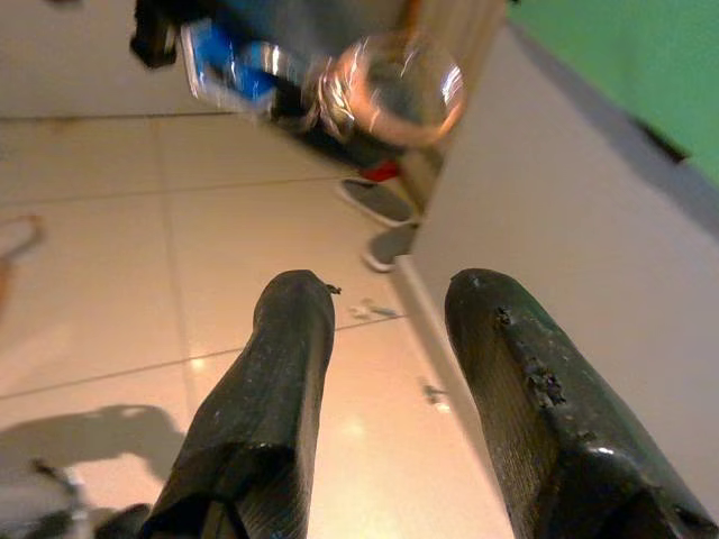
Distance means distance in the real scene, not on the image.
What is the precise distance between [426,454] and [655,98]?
69.3cm

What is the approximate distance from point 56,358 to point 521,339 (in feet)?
3.467

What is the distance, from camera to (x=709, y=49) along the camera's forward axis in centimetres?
43.5

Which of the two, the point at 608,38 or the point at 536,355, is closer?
the point at 536,355

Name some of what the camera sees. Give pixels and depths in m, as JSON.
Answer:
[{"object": "keys", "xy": [337, 94], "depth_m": 0.096}]

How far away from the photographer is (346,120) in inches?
3.77

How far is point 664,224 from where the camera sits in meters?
0.505

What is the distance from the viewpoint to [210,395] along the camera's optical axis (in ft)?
0.208

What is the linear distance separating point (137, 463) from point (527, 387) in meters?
0.903

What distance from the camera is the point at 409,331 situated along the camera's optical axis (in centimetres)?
105.0

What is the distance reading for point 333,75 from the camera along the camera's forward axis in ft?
0.317

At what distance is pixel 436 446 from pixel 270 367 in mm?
903

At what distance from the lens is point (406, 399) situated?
36.98 inches

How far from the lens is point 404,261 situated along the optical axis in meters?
1.073

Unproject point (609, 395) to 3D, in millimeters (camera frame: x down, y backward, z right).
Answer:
(18, -62, 35)

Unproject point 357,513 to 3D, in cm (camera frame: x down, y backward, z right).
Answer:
(43.5, -78.6, 0.2)

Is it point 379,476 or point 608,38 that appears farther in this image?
point 379,476
